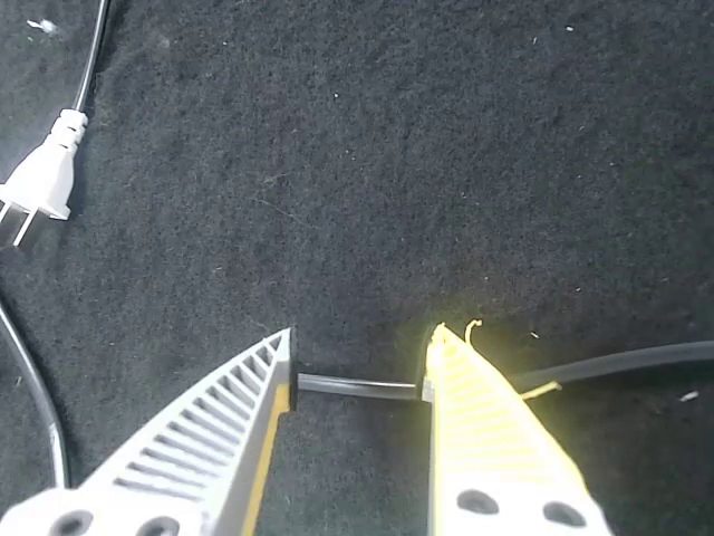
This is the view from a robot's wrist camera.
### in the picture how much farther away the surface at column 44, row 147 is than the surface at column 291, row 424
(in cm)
3.0 cm

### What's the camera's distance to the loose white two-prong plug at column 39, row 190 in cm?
17.0 cm

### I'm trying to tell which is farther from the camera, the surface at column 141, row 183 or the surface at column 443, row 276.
the surface at column 141, row 183

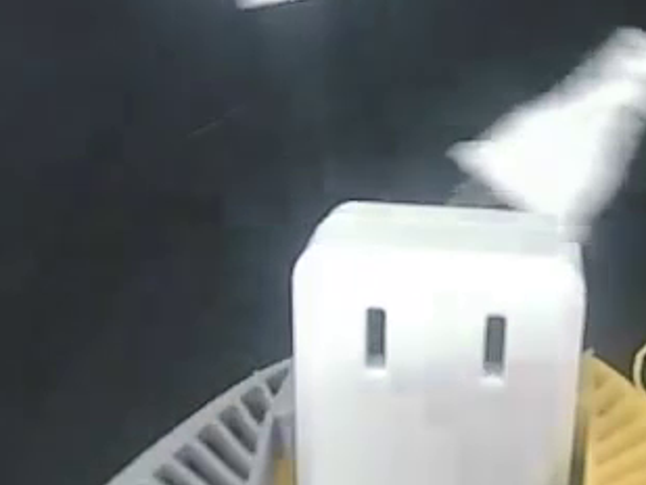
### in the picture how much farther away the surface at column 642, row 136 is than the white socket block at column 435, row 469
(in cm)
5.2 cm

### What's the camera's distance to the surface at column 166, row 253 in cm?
18.5 cm

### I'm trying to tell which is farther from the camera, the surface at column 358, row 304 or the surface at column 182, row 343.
the surface at column 182, row 343

